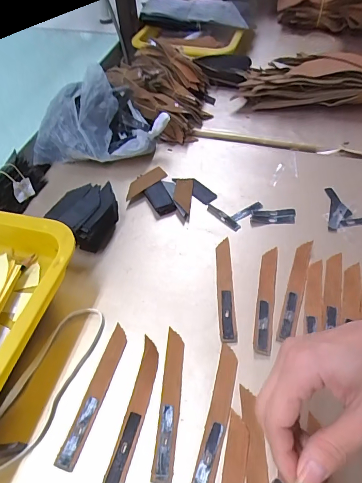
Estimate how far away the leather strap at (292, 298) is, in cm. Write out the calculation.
Edges: (305, 243), (284, 340)
True size: about 10.3 cm
Apparent size = sqrt((305 - 284)^2 + (340 - 243)^2) = 99 px
Focal length: about 360 px
Depth = focal length * true size / apparent size = 360 * 10.3 / 99 = 37.5 cm
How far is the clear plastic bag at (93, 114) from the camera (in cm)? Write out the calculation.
Edges: (42, 119), (170, 119)
True size: about 18.2 cm
Apparent size = 170 - 42 = 128 px
Depth = focal length * true size / apparent size = 360 * 18.2 / 128 = 51.2 cm
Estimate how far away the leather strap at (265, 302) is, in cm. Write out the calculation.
Edges: (269, 250), (261, 355)
True size: about 10.7 cm
Apparent size = sqrt((269 - 261)^2 + (355 - 250)^2) = 105 px
Depth = focal length * true size / apparent size = 360 * 10.7 / 105 = 36.7 cm
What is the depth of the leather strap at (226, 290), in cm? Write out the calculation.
Edges: (221, 242), (229, 343)
True size: about 10.7 cm
Apparent size = sqrt((229 - 221)^2 + (343 - 242)^2) = 101 px
Depth = focal length * true size / apparent size = 360 * 10.7 / 101 = 38.1 cm
